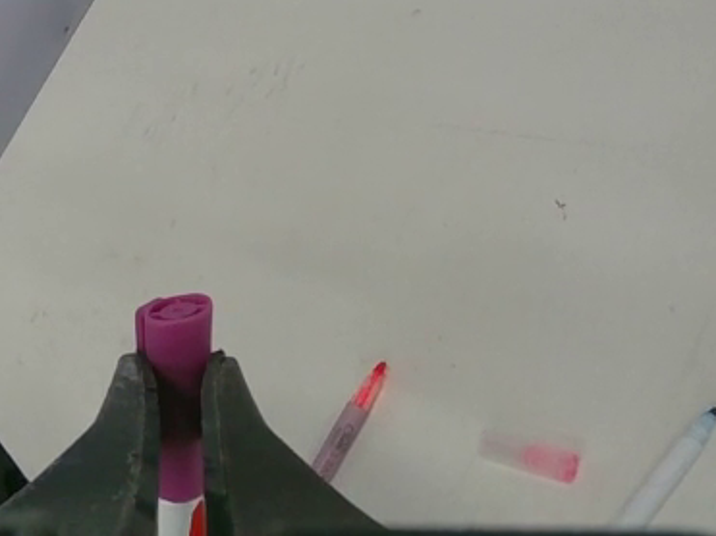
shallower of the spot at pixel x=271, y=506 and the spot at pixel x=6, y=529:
the spot at pixel x=6, y=529
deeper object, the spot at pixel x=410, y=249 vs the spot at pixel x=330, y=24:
the spot at pixel x=330, y=24
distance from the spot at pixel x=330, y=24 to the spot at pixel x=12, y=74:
38.6 cm
